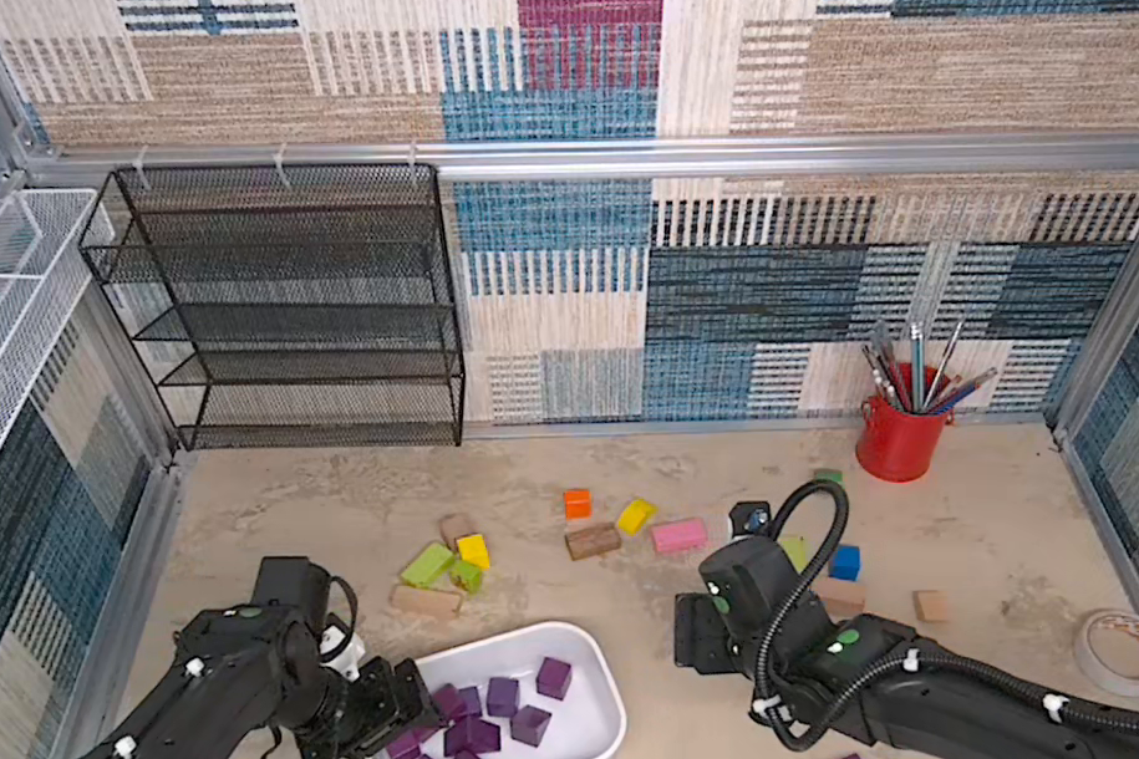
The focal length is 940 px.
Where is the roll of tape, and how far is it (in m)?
(1106, 678), 0.978 m
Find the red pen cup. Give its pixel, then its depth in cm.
(893, 444), 115.9 cm
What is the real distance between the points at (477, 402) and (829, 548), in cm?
66.0
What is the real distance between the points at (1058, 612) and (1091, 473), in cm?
27.6
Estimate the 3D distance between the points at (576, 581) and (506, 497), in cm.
15.5
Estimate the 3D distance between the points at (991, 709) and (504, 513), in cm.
69.4
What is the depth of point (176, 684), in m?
0.581
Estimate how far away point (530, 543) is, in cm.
111.6
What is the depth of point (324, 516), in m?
1.155
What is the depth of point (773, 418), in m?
1.270
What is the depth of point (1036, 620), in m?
1.041
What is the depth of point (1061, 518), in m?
1.145
